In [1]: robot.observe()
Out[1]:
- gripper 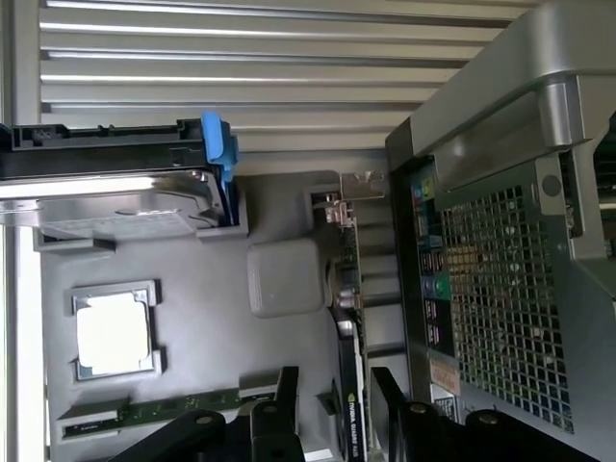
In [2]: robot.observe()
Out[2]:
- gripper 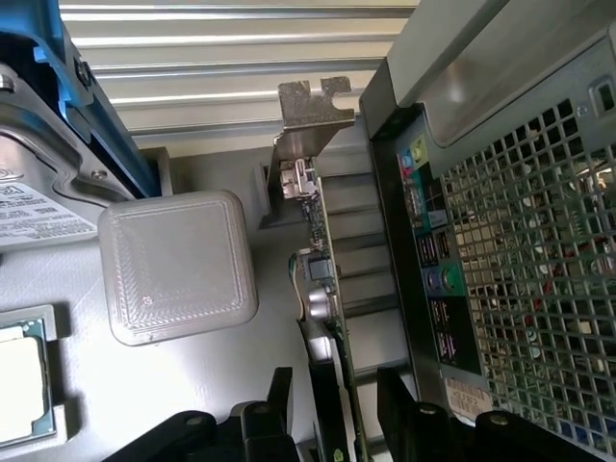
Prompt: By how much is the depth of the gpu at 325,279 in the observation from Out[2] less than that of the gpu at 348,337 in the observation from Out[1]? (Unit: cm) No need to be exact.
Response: 7 centimeters

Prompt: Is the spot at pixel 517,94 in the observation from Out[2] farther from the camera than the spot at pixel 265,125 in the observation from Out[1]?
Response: no

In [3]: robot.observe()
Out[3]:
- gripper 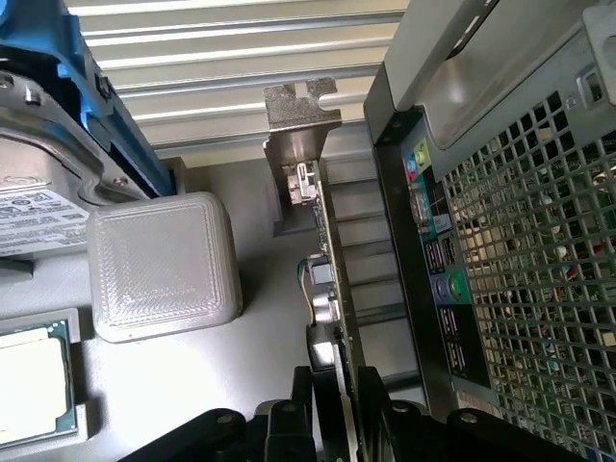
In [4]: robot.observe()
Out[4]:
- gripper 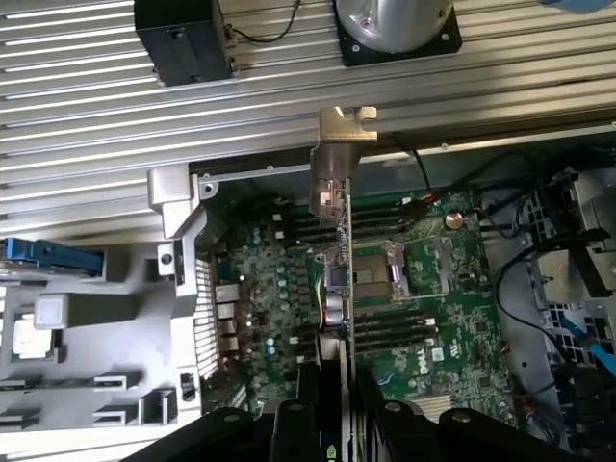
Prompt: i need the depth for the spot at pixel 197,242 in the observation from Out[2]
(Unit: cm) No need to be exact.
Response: 8 centimeters

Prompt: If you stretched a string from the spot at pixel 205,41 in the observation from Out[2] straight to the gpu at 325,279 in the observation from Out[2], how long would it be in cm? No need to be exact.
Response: 19 centimeters

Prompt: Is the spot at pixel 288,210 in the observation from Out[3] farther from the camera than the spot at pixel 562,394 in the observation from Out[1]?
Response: yes

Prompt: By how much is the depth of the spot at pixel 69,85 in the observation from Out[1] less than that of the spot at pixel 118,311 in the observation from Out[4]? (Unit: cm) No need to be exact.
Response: 13 centimeters

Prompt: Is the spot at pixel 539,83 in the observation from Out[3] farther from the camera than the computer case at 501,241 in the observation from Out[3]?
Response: no

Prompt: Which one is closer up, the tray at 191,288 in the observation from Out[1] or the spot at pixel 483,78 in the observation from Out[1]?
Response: the spot at pixel 483,78 in the observation from Out[1]

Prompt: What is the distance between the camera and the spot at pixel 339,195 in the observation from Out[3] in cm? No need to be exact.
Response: 23 centimeters

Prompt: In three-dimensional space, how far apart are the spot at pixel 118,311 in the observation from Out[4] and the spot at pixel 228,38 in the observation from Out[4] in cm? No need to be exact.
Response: 37 centimeters

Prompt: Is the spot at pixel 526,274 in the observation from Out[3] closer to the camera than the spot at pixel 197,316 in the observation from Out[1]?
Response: yes

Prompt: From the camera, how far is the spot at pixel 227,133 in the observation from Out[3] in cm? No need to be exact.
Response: 24 centimeters

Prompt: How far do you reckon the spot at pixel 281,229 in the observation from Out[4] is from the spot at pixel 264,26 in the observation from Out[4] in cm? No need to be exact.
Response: 29 centimeters

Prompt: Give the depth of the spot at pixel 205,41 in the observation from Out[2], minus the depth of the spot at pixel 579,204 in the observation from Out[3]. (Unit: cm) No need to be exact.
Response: 13 centimeters

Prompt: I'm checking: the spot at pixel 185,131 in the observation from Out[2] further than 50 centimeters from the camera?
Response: no

